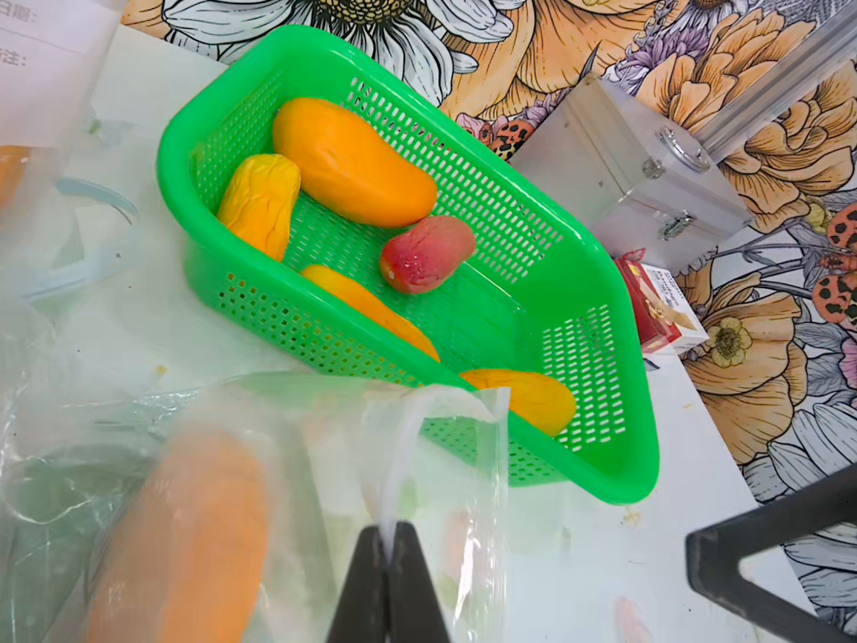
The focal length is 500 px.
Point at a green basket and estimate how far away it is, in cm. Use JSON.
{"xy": [534, 307], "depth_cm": 50.7}
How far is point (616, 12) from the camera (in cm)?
55.0
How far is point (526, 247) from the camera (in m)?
0.492
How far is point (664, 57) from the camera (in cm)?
61.9
